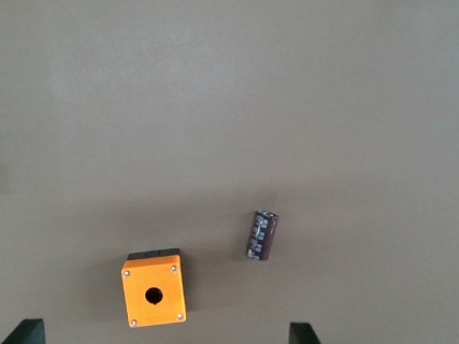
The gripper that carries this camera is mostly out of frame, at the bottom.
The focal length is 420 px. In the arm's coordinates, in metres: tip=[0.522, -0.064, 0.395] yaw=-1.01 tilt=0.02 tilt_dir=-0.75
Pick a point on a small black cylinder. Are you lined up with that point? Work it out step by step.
Small black cylinder: at (261, 234)
Where the gripper would land: (181, 192)
Gap right in the picture: about 0.105 m
Gap up in the picture: about -0.055 m
Picture right, in the arm's axes = (cos(yaw), sin(yaw)) = (cos(-1.01), sin(-1.01)) = (0.532, -0.847)
Picture up, in the arm's axes = (-sin(yaw), cos(yaw)) = (0.847, 0.532)
Move = gap right * picture right + gap up * picture up = 0.105 * (0.532, -0.847) + (-0.055) * (0.847, 0.532) = (0.009, -0.118) m
Goal = tip + move = (0.522, -0.064) + (0.009, -0.118) = (0.531, -0.182) m
Distance to move = sqrt(0.009^2 + (-0.118)^2) = 0.118 m
Lined up (within 0.02 m)? 0.118 >= 0.02, so no
